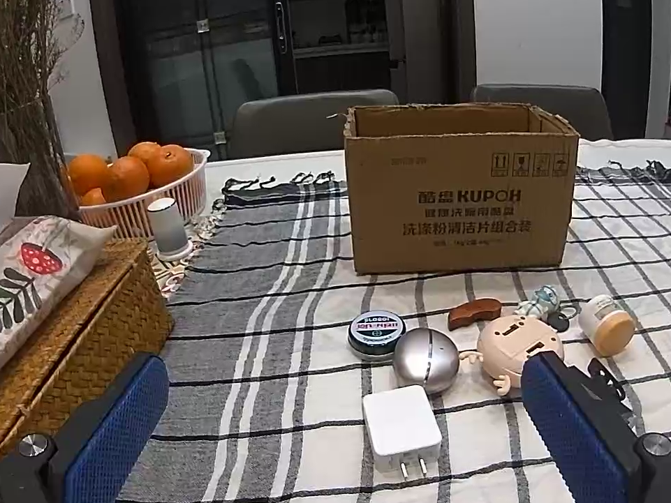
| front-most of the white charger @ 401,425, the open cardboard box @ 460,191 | The white charger |
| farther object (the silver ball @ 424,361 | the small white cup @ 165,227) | The small white cup |
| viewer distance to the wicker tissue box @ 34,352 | 0.23 m |
